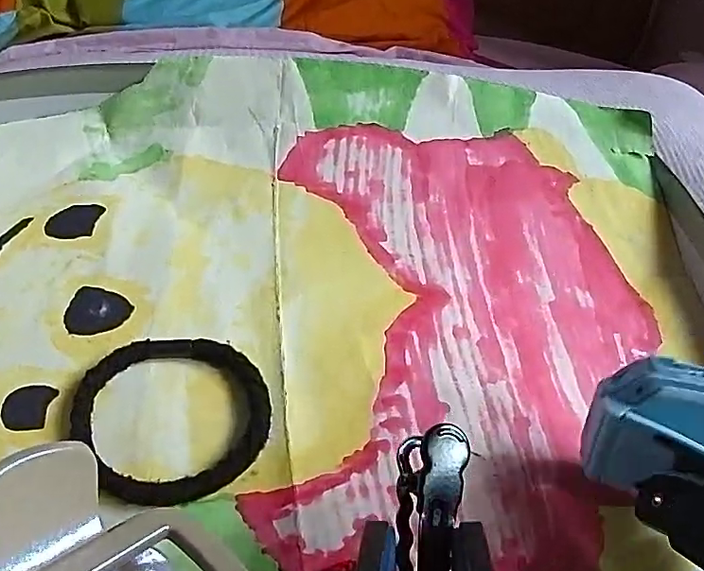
Which is nearer to the camera, would you say: pixel (610, 148) or pixel (238, 552)?
Pixel (238, 552).
Which is nearer to the camera, would you say: pixel (396, 33) or pixel (305, 232)?
Pixel (305, 232).
Which is nearer to the camera, would you say: pixel (352, 216) or pixel (59, 347)?
Pixel (59, 347).
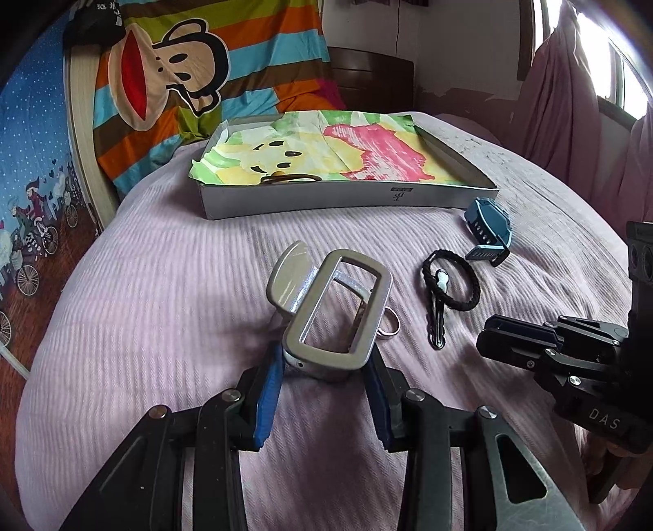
Which is nearer to the camera, would you say: pixel (195, 207) or pixel (189, 413)?
Pixel (189, 413).
Which is nearer to the camera, would you say: pixel (267, 447) or pixel (451, 129)?
Pixel (267, 447).
Which is nearer to the camera, would you say: pixel (413, 359) or pixel (497, 265)?
Pixel (413, 359).
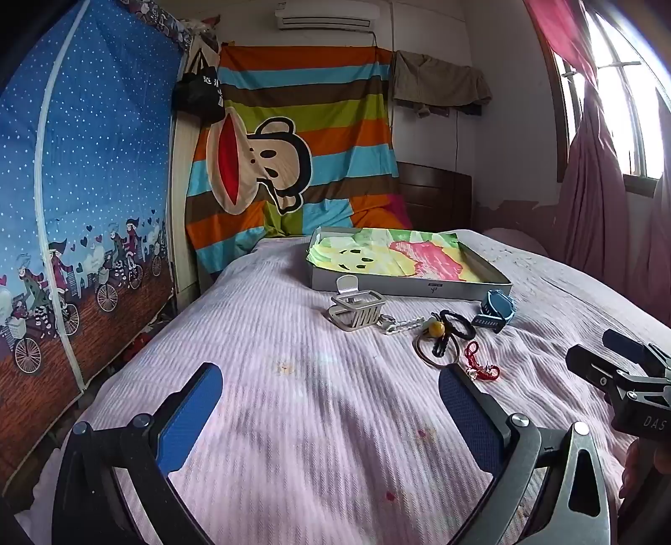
Which is nearer to the camera, would you say: pixel (310, 484) or pixel (250, 395)?
Pixel (310, 484).
Which is nearer to the camera, would you say: pixel (383, 174) or pixel (370, 440)?
Pixel (370, 440).
Which is nearer to the camera, would you say: pixel (372, 396) or pixel (339, 131)?
Pixel (372, 396).
